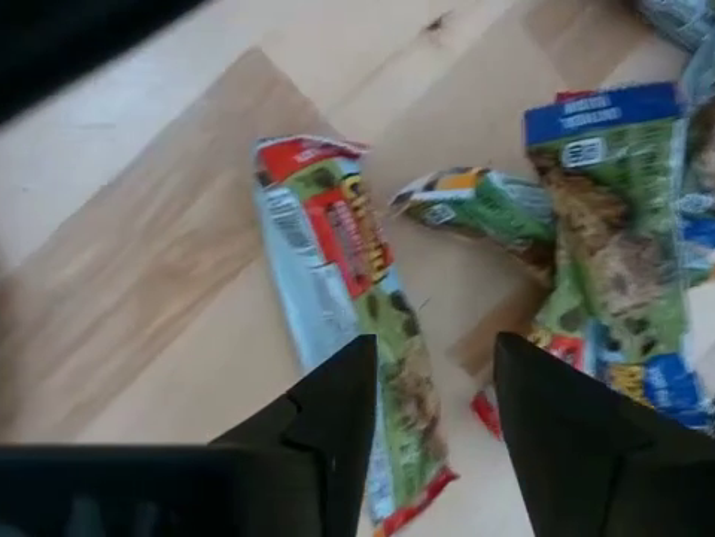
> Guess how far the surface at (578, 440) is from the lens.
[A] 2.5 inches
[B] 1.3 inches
[A]
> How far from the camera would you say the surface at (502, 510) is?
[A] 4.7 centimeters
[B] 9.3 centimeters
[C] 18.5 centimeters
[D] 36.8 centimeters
[C]
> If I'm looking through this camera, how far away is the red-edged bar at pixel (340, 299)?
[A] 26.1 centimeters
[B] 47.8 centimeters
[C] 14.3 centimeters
[C]
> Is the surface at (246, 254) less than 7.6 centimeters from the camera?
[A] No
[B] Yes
[A]
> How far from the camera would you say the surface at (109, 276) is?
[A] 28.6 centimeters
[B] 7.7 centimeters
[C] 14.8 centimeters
[C]
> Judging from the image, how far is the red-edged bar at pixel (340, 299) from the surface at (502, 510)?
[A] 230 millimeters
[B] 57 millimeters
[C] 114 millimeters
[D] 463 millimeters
[C]
